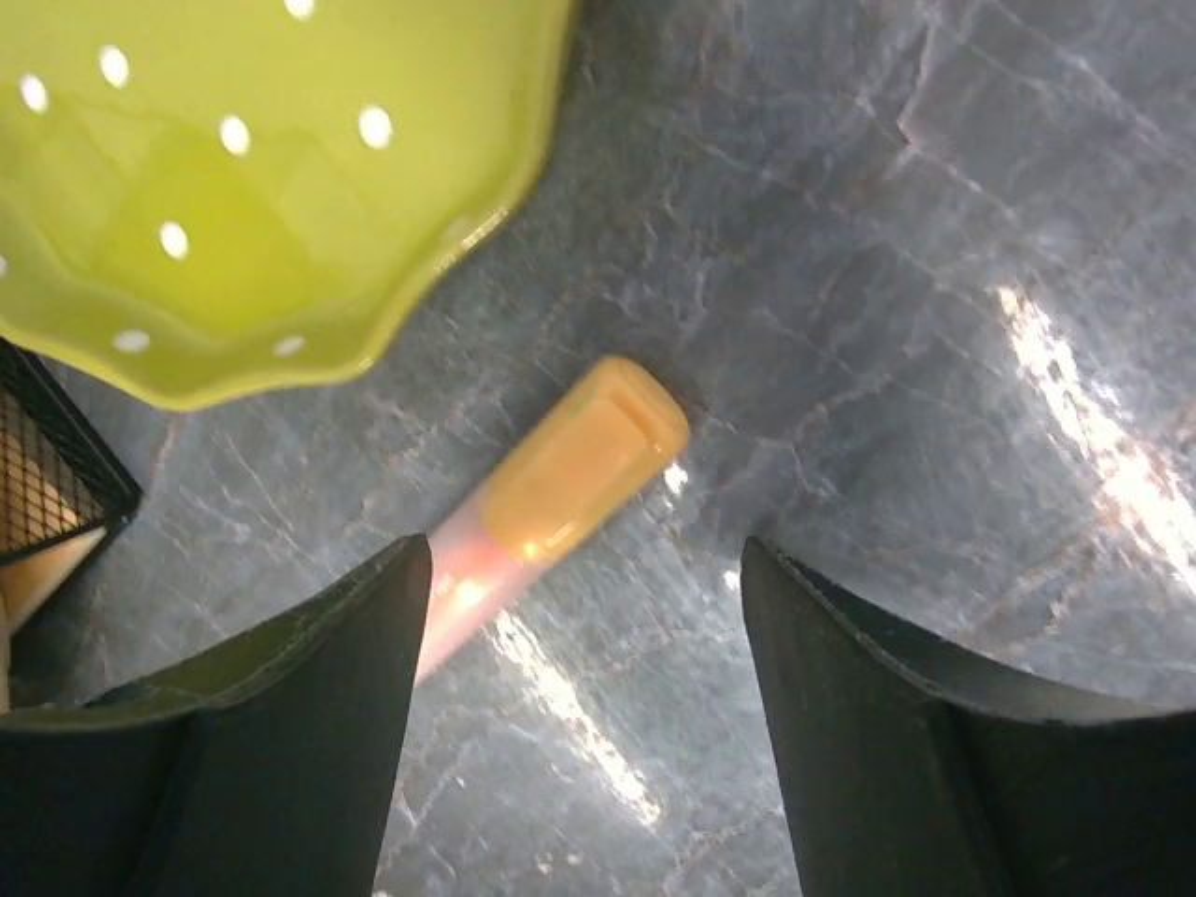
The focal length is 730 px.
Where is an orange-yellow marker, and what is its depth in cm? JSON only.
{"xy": [617, 430], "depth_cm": 13.6}
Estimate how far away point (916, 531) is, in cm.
14.0
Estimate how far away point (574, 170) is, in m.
0.14
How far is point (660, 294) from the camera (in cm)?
14.3
